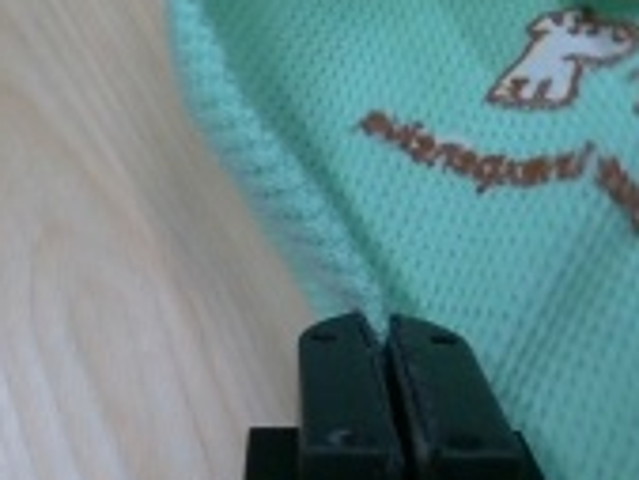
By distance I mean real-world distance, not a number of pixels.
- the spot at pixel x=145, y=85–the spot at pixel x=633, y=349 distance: 10 centimetres
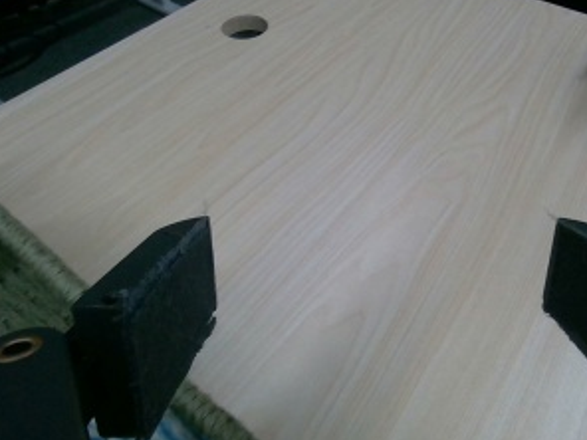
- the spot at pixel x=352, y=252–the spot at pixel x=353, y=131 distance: 12 centimetres
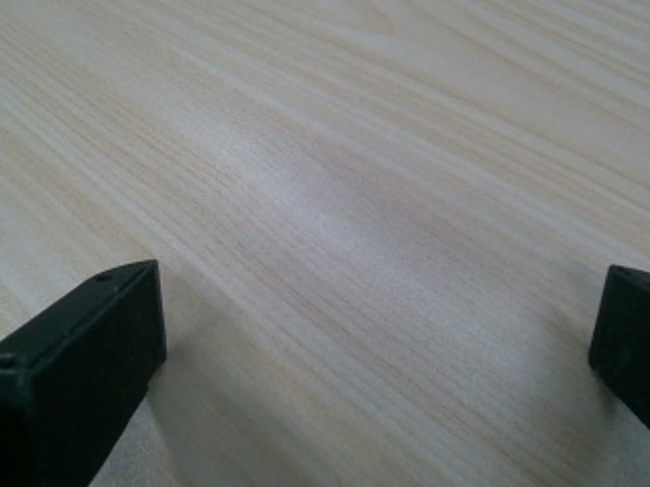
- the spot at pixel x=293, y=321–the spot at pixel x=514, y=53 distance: 11 centimetres
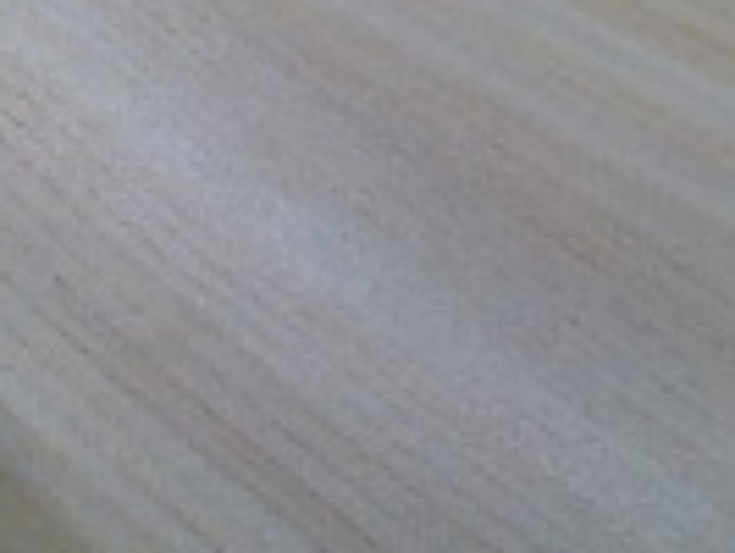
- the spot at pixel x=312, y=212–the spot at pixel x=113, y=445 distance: 3 centimetres
